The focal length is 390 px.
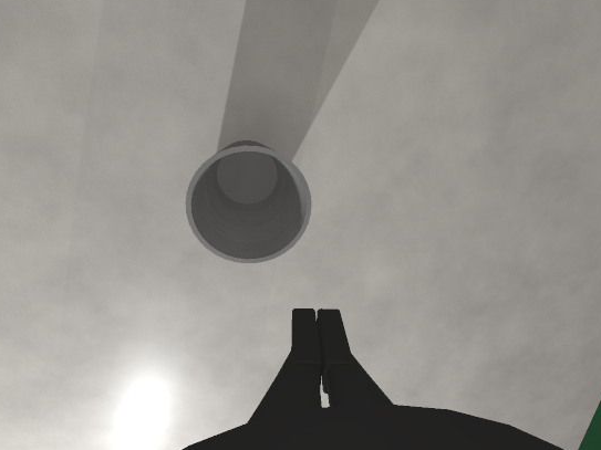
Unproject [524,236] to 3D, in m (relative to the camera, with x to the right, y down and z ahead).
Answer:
(0.204, 0.011, 0.349)

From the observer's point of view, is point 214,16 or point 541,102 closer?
point 214,16

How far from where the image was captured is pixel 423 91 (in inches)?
11.29

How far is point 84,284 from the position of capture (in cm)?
30.6

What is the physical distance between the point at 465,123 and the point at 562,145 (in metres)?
0.093

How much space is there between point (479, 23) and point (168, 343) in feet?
1.150

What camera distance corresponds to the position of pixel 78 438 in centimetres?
36.4

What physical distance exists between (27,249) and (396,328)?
31.9 cm

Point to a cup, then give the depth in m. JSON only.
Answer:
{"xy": [248, 203], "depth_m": 0.296}

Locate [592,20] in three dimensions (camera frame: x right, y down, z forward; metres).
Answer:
(0.213, -0.149, 0.285)

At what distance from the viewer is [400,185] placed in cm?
31.2

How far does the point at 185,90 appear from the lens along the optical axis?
264mm

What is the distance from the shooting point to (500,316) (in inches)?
15.08

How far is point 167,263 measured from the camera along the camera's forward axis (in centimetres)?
30.9

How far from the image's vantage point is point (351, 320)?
35.8cm

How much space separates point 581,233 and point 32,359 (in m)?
0.502
